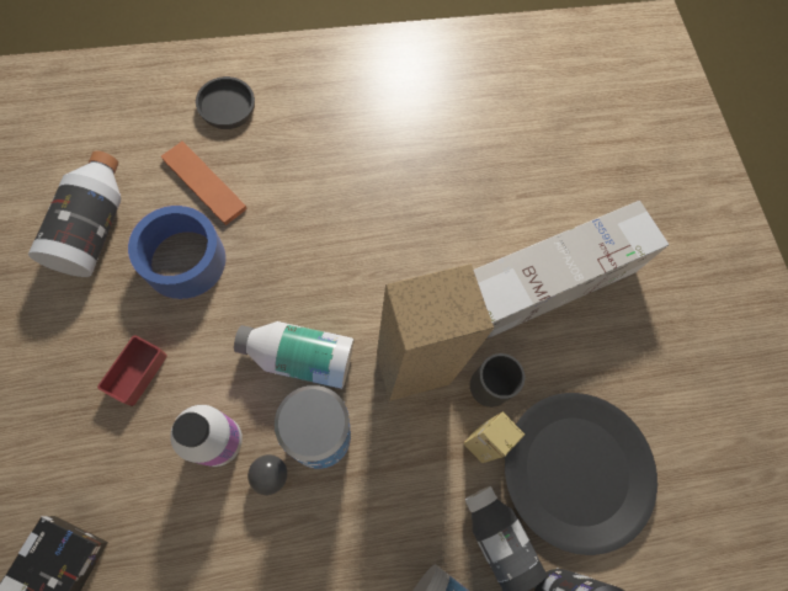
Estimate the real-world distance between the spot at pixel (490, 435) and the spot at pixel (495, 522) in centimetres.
about 9.6 centimetres
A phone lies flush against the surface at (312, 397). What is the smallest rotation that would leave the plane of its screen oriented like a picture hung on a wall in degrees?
about 90 degrees
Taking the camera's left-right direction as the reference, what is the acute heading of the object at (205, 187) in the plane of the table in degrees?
about 46 degrees
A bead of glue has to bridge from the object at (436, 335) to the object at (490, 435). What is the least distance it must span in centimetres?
about 5.5 centimetres
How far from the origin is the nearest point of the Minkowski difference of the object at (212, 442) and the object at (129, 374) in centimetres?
about 7.1 centimetres
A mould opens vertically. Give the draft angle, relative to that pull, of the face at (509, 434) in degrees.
about 90 degrees
